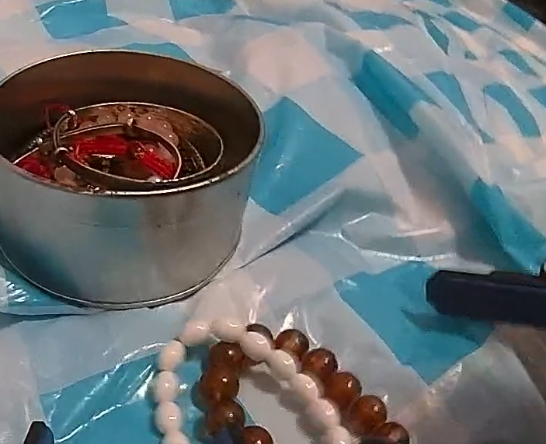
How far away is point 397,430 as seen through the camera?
131 millimetres

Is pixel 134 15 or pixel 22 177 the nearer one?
pixel 22 177

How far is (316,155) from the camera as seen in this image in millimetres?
220

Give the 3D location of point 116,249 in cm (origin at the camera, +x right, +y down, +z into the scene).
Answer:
(-4.5, 0.7, 13.3)

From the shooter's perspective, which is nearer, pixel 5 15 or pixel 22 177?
pixel 22 177

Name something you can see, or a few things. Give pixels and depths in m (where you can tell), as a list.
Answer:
- white bead bracelet [174, 424]
- brown bead bracelet [337, 389]
- round metal tin [127, 234]: 0.130 m

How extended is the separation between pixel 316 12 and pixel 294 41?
7.9cm

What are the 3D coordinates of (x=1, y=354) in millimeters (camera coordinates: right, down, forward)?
(-81, 39, 123)

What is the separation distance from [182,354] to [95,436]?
0.126 feet

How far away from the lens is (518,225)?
0.201 m

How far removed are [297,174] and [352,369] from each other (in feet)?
0.304

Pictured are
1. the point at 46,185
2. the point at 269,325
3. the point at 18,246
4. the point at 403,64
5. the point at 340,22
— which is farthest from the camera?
the point at 340,22

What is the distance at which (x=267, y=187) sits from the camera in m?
0.209

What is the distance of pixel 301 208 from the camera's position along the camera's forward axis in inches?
7.92

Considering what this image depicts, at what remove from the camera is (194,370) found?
139 millimetres

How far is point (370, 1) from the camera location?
40.4 centimetres

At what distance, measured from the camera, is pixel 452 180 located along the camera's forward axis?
0.221 meters

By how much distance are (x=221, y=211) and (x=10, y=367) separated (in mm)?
81
